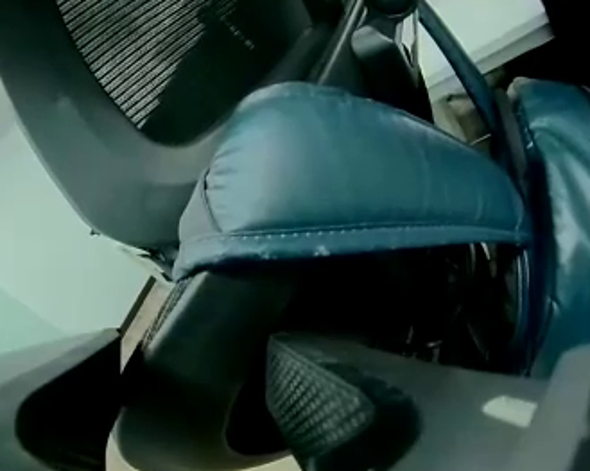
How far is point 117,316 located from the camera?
2.427 metres

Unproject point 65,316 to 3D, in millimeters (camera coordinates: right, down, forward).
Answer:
(-2117, 875, 1941)

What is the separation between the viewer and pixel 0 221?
58.38 inches

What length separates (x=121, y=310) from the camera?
8.103 feet

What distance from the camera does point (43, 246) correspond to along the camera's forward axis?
182.1cm

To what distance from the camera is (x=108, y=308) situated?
2345mm

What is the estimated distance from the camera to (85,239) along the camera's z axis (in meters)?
2.181

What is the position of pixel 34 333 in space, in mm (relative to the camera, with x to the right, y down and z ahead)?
(-2266, 1030, 1666)

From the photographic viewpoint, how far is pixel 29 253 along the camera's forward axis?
5.571 ft

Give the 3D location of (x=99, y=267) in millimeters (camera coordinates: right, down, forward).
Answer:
(-1965, 390, 2293)

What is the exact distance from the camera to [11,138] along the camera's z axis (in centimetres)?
158.3

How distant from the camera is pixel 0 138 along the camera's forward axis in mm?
1491
